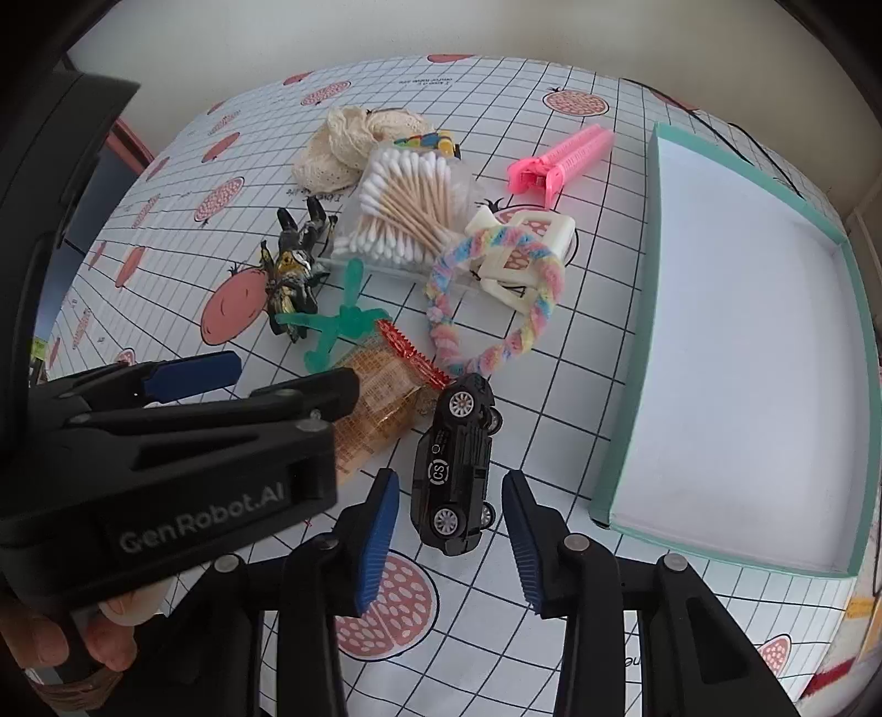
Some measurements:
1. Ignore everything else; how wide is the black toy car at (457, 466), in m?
Close to 0.030 m.
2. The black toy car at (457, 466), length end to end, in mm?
Looks like 70 mm.
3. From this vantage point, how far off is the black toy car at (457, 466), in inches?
Estimated at 4.9 in.
